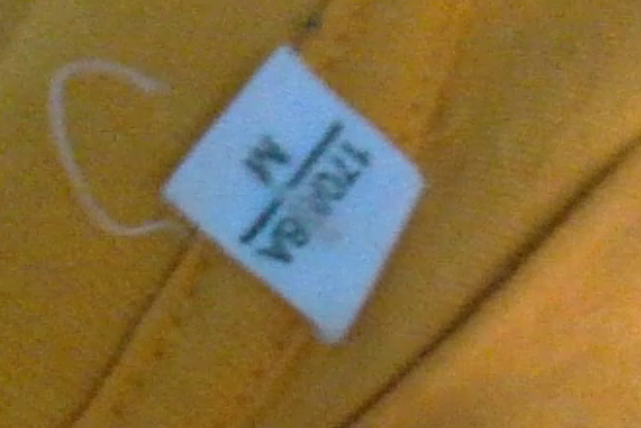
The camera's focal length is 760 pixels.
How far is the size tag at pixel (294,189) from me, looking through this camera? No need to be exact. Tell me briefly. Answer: 67 mm, roughly.
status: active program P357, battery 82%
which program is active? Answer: program P357
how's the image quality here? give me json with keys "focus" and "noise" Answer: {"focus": "soft and blurry", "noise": "grainy"}
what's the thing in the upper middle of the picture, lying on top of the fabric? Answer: it's a white paper tag with dark printing on it.
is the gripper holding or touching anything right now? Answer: no gripper is visible in this shot, so i can't see it holding or touching anything.
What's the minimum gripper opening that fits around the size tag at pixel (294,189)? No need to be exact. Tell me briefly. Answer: 19 mm, roughly.
